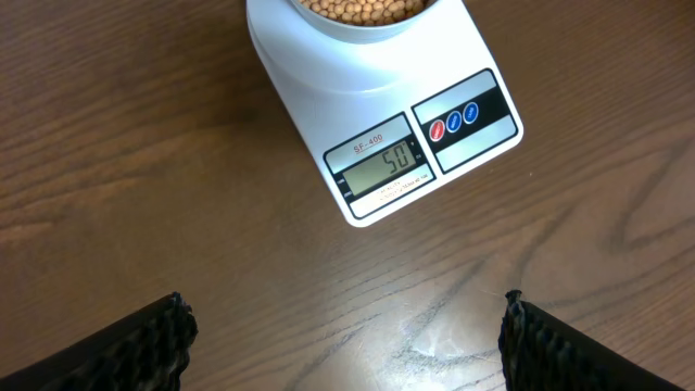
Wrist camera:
How far left/right must the TCP travel to sit in line with the white digital scale at (396, 98)? Answer in millimetres.
Right 34 mm
Operator check: the display at (394, 159) left or right of TCP?
Right
camera to the white digital scale at (396, 98) distance pls
Answer in millimetres.
254 mm
In the gripper's own coordinates, how far up or down is the white digital scale at (396, 98) from its approach axis? Answer in millimetres.
Up 24 mm
